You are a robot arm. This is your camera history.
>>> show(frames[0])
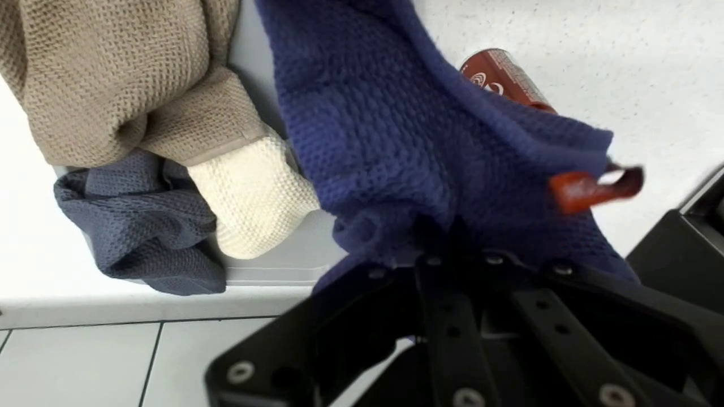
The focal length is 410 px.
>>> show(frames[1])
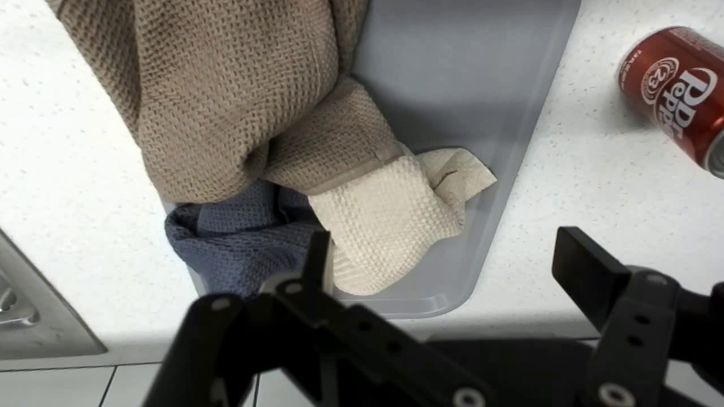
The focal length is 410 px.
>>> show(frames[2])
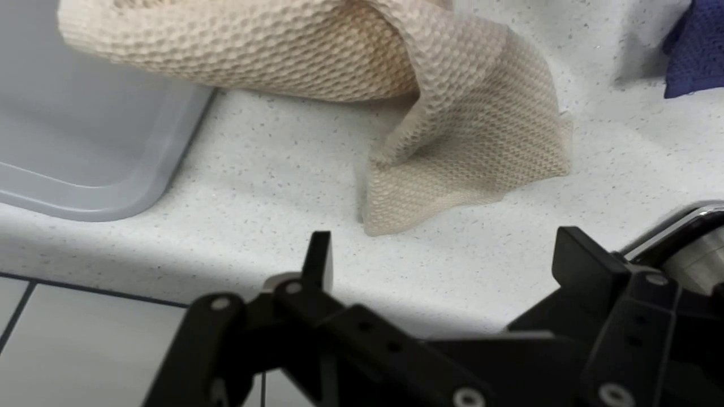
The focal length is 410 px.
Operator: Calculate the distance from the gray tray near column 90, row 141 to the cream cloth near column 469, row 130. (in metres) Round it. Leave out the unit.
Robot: 0.24
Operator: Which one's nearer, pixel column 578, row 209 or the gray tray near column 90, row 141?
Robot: gray tray near column 90, row 141
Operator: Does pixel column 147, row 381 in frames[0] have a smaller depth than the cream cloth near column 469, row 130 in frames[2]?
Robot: no
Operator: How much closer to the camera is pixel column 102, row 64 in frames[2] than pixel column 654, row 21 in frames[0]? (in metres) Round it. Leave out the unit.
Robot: 0.12
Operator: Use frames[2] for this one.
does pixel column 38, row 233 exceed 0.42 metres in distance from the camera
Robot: no
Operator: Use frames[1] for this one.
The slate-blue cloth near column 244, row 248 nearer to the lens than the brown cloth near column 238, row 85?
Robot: no
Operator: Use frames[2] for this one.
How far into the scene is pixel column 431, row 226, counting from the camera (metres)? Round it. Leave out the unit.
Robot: 0.36
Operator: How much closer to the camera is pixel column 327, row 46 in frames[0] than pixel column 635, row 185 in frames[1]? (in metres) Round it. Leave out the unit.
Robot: 0.24
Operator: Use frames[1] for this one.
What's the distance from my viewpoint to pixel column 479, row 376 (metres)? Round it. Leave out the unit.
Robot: 0.09
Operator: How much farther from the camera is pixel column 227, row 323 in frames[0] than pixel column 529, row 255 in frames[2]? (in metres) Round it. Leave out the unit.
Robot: 0.24
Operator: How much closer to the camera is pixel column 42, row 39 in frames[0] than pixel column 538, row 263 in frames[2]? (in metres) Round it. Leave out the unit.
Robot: 0.13
